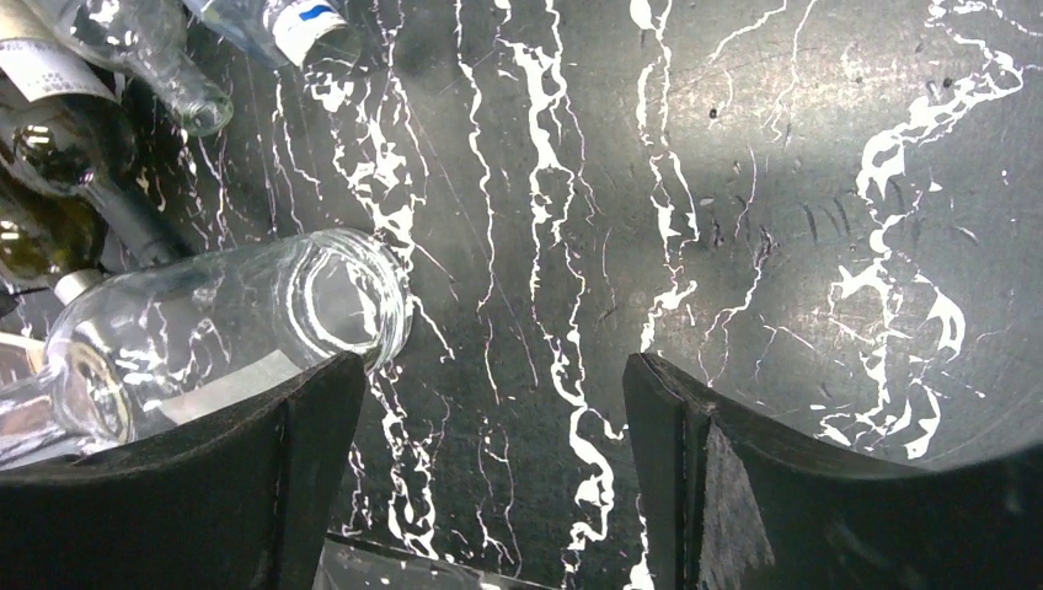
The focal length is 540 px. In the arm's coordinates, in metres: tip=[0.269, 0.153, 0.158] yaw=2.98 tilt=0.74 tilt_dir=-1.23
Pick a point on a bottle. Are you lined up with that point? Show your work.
Bottle: pixel (124, 33)
Where the gripper would land if it went straight down: (615, 273)
Gap right in the image ~ -0.261 m
Gap up in the image ~ 0.127 m
Image right, in the arm's axes = (cos(yaw), sin(yaw)) = (cos(2.98), sin(2.98)) = (-0.987, 0.161)
Image up, in the arm's axes = (-sin(yaw), cos(yaw)) = (-0.161, -0.987)
Move = gap right * image right + gap up * image up = -0.261 * (-0.987, 0.161) + 0.127 * (-0.161, -0.987) = (0.237, -0.167) m
Goal = tip + move = (0.269, 0.153) + (0.237, -0.167) = (0.506, -0.014) m
Distance to move = sqrt(0.237**2 + (-0.167)**2) = 0.290 m
Lined up (within 0.02 m)? 0.290 >= 0.02, so no
